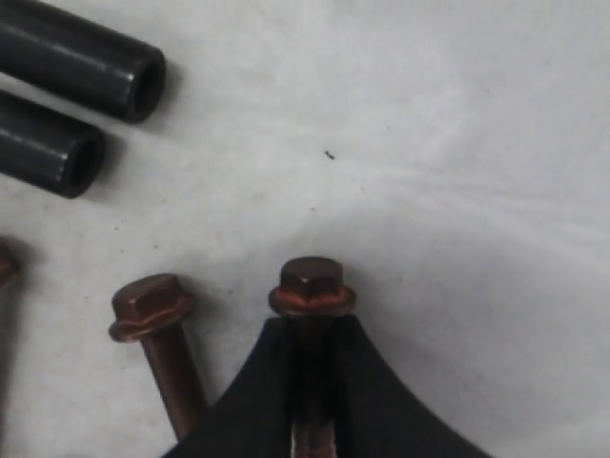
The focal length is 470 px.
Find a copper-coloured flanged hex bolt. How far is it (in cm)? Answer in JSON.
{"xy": [151, 307], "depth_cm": 10.3}
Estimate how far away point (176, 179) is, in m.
0.11
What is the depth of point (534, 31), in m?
0.10
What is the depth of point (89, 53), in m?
0.09
